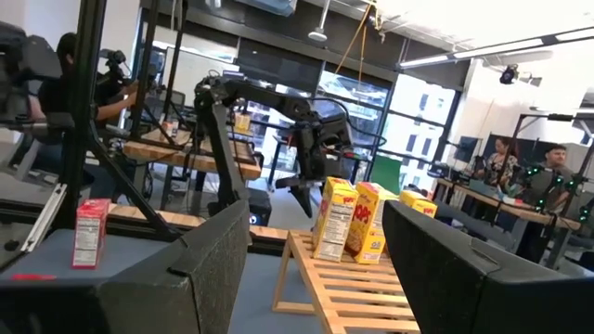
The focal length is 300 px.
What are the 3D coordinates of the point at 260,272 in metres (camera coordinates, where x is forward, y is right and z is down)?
(0.728, -0.078, 0.255)

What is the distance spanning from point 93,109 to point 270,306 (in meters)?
0.570

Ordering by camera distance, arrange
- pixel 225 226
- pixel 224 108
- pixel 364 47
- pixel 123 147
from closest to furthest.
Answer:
1. pixel 225 226
2. pixel 224 108
3. pixel 123 147
4. pixel 364 47

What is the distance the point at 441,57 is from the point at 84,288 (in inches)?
203.32

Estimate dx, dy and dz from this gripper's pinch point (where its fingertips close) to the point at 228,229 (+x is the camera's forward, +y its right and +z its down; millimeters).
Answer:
(-28, -28, -2)

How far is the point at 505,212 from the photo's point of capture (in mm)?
2898

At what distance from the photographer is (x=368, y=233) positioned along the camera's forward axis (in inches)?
18.94

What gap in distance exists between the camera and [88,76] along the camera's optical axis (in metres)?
0.627

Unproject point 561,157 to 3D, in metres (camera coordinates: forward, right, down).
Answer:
(3.039, 2.733, -0.095)

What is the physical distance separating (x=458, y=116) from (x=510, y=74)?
905 mm

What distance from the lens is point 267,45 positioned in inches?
169.67

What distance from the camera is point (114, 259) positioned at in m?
0.634

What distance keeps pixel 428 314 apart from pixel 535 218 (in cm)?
341.1

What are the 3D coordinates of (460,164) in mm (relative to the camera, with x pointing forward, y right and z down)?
(4080, 2286, -26)

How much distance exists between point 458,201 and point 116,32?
445.6 centimetres

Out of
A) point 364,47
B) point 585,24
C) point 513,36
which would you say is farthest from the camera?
point 364,47

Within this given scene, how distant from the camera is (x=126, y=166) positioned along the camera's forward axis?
1.681 m

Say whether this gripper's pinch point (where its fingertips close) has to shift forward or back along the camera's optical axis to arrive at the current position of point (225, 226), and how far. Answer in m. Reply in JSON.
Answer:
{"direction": "back", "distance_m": 0.026}

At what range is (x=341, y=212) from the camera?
45.7 centimetres

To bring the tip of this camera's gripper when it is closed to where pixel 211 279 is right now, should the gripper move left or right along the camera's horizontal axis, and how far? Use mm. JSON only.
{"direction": "left", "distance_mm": 29}

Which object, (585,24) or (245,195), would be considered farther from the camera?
(585,24)

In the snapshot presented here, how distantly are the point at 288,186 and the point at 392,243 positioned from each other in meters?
0.557

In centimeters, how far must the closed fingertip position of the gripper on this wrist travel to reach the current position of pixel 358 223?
41.7

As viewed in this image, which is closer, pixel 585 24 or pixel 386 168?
pixel 585 24

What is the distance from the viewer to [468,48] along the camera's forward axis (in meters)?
4.254

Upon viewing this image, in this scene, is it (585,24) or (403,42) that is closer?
(585,24)

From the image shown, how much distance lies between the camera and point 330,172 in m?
0.654
